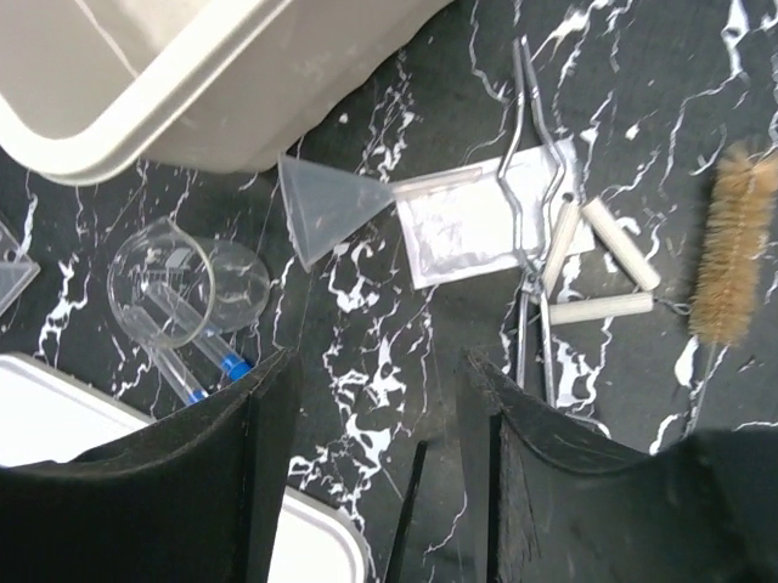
The lateral move that lines the hand up with the beige bin near (192, 84) is 2.2 inches left.
The fingertips would draw even with the tan-bristled brush near (748, 182) after a forward move of 4.3 inches.
Relative to my fingers, the tan-bristled brush near (748, 182) is on my right.
Along the tool axis, the beige bin near (192, 84) sits beyond the tool tip by 2.9 inches.
